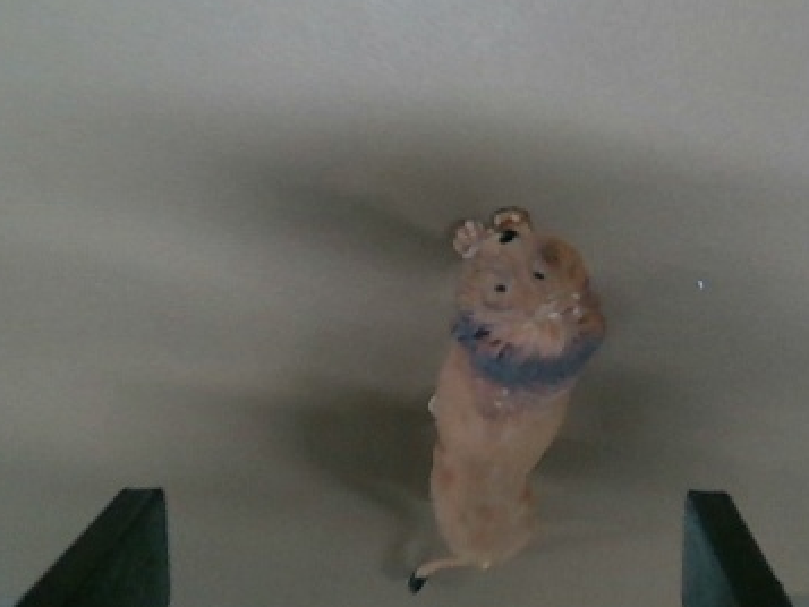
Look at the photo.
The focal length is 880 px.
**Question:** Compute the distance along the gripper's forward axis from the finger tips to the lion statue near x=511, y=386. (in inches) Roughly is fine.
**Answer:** 1 inch along the approach axis.

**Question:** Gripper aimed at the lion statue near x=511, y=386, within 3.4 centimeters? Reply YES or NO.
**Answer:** YES

